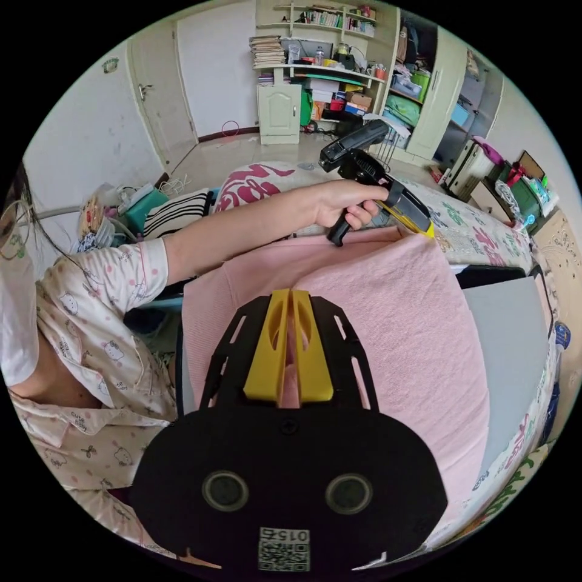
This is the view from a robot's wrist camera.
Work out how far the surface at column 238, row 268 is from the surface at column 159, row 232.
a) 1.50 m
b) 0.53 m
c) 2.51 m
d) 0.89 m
b
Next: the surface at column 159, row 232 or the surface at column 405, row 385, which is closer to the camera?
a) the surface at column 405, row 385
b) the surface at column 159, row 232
a
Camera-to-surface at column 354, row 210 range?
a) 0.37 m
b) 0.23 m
b
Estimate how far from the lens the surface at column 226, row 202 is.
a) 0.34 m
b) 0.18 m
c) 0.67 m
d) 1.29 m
a
